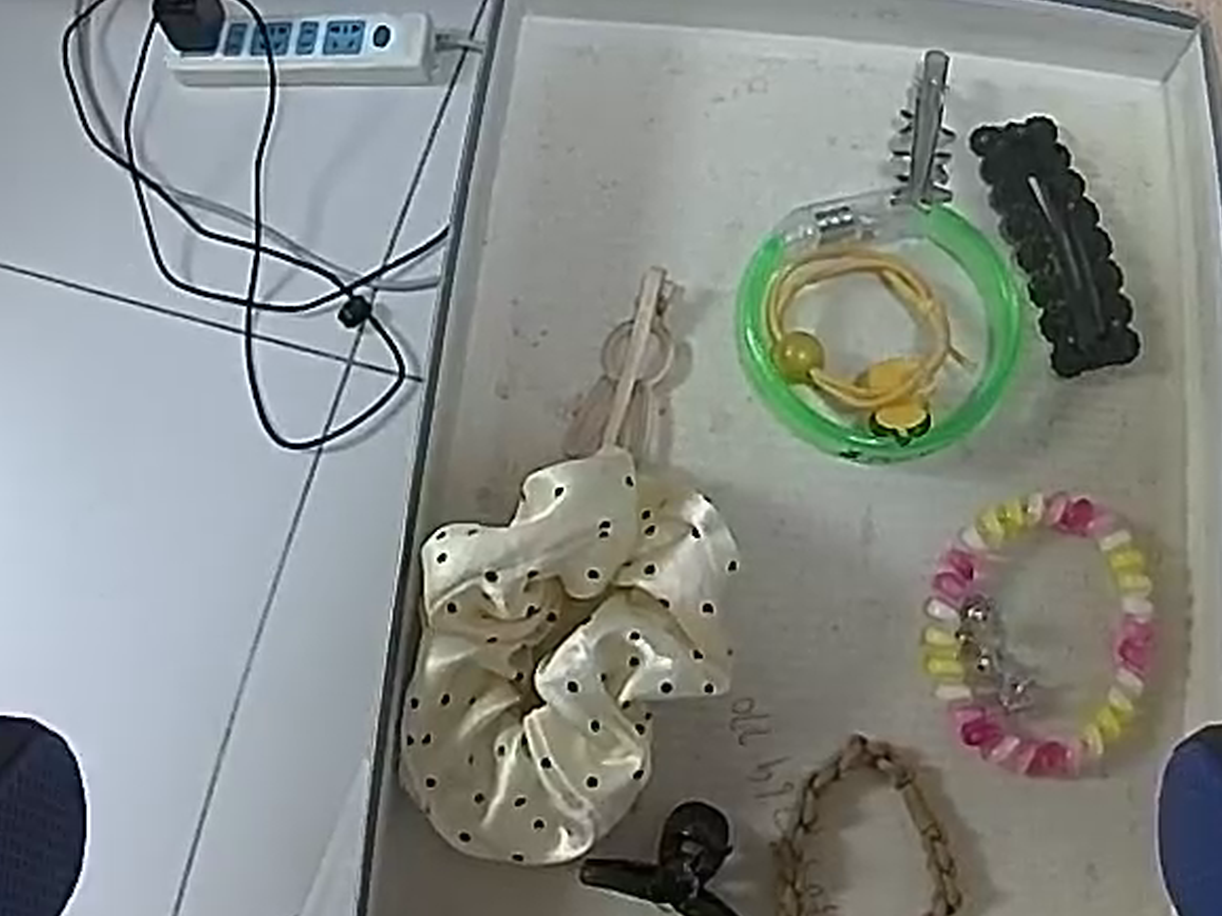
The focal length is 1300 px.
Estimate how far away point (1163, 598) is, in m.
0.325
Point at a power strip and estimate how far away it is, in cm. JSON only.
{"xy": [302, 45], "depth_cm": 101.4}
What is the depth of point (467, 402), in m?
0.346
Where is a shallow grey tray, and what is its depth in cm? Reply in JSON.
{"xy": [545, 13], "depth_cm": 38.4}
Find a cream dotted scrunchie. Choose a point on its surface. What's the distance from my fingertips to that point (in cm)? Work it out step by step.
Where the fingertips would meet: pixel (618, 695), depth: about 13.1 cm
Cream dotted scrunchie: pixel (566, 668), depth: about 29.1 cm
Ahead = object depth - fingertip depth = 29.1 - 13.1 = 16.0 cm
Right of the fingertips: about -1.2 cm
Down from the fingertips: about 3.6 cm
Distance = sqrt(ahead^2 + right^2 + down^2) = sqrt(16.0^2 + (-1.2)^2 + 3.6^2) = 16.4 cm
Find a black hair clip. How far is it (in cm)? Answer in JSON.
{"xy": [1056, 245], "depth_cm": 35.1}
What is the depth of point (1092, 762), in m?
0.310
